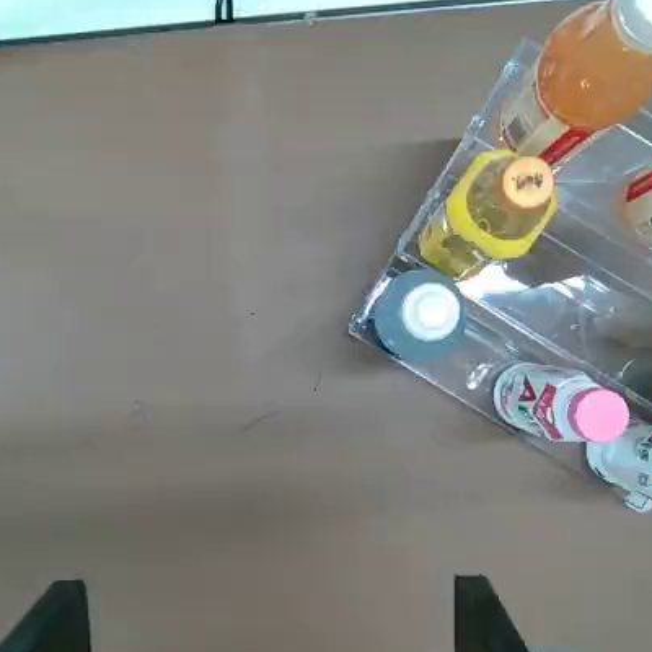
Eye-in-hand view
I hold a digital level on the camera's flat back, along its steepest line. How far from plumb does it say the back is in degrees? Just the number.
88
